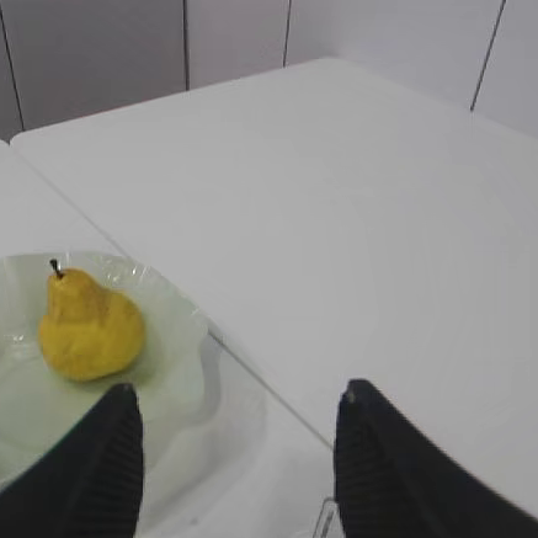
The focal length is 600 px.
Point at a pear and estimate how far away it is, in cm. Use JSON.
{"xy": [89, 329], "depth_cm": 41.9}
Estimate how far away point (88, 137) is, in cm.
78.3
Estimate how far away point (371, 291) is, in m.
0.552
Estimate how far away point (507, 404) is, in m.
0.454
